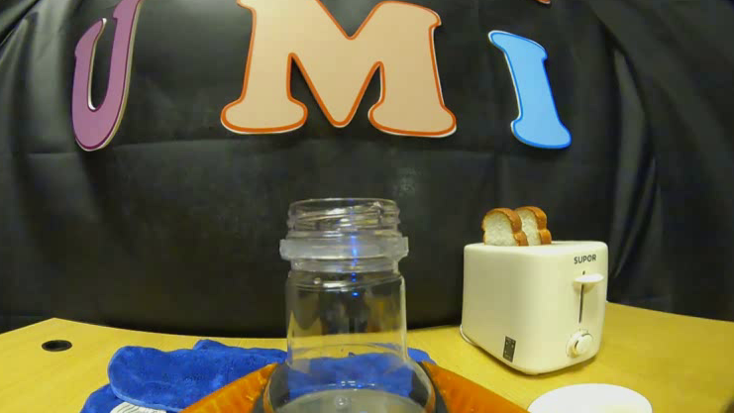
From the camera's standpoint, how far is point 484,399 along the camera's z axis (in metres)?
0.088

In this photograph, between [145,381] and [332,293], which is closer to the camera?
[332,293]

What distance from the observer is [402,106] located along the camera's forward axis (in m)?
0.445

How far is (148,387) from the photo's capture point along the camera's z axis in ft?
0.681

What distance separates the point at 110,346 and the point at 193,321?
152mm

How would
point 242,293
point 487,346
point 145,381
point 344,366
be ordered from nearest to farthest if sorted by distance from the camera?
point 344,366
point 145,381
point 487,346
point 242,293

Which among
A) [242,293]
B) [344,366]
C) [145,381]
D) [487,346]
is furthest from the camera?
[242,293]

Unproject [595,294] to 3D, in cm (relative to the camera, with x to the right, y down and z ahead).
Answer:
(25.1, 10.2, 26.6)

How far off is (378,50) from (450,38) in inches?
5.55

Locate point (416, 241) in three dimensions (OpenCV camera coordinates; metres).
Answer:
(0.074, 0.058, 0.462)

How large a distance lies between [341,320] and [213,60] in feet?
1.574

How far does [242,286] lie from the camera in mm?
413

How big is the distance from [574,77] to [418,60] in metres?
0.384

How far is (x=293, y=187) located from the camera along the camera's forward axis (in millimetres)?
422

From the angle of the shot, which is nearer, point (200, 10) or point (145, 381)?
point (145, 381)

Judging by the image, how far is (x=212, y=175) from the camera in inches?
15.84

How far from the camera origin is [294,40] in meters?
0.410

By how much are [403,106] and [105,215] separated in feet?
1.639

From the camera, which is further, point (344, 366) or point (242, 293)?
point (242, 293)

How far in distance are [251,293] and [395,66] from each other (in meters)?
0.439

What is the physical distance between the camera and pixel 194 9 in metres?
0.386

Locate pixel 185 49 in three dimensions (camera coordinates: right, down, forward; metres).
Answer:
(-0.281, -0.293, 0.386)

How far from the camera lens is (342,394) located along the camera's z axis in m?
0.084
